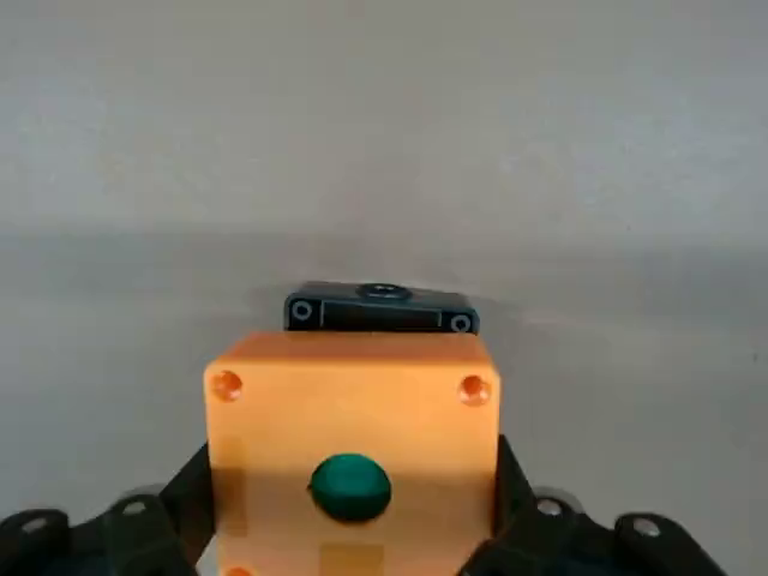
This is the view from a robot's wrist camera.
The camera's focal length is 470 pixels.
spatial distance the green button at (351, 487) to the flat black block at (383, 309) (meters)	0.062
the green button width across (meters)	0.021
the orange button box vs the flat black block closest	orange button box
the green button distance from viewpoint (meters)	0.126
